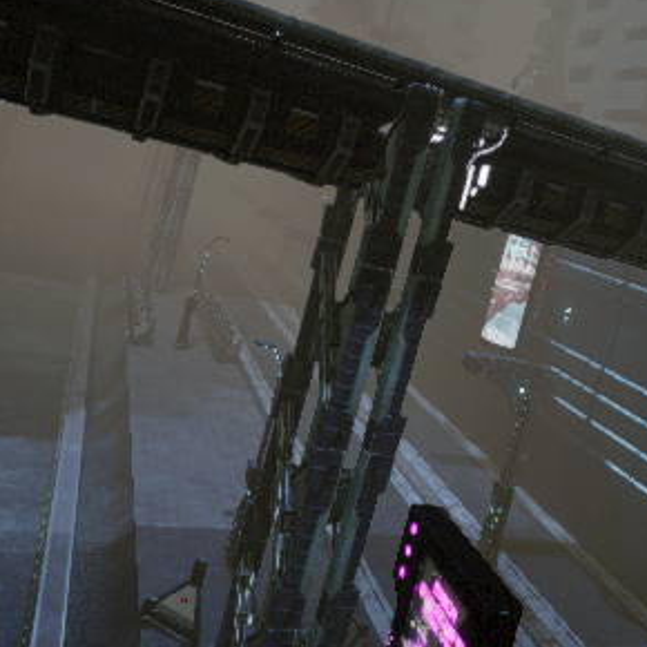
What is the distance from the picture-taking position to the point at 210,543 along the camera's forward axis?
20707mm

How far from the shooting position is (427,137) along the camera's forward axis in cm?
1093

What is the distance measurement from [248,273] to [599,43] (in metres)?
33.6

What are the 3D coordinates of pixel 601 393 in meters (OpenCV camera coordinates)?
(10.09, 2.43, 25.32)

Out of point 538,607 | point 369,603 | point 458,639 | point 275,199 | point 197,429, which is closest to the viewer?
point 458,639

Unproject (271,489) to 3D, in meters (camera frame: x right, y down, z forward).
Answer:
(-0.87, 3.06, 14.88)

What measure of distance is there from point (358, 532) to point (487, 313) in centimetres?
2195

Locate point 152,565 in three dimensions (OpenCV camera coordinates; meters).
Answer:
(-3.88, 5.56, 19.25)

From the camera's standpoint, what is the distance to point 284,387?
14357 mm

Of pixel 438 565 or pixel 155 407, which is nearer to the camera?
pixel 438 565

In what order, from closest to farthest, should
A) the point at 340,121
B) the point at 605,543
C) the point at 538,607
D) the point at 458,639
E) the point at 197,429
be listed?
the point at 458,639 < the point at 340,121 < the point at 538,607 < the point at 605,543 < the point at 197,429

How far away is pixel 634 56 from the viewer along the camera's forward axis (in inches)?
1792

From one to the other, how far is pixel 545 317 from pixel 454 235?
31.8 ft

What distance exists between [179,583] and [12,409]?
42.3ft

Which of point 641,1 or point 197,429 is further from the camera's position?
point 641,1

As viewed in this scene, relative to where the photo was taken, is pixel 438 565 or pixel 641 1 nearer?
pixel 438 565

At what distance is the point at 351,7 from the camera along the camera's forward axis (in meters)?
58.1

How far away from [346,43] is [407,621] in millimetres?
7853

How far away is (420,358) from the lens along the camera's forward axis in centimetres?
3933

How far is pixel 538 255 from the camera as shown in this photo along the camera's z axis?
29688 millimetres

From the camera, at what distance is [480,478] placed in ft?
95.4

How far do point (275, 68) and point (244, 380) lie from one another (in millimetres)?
25351

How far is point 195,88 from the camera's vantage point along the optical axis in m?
9.52
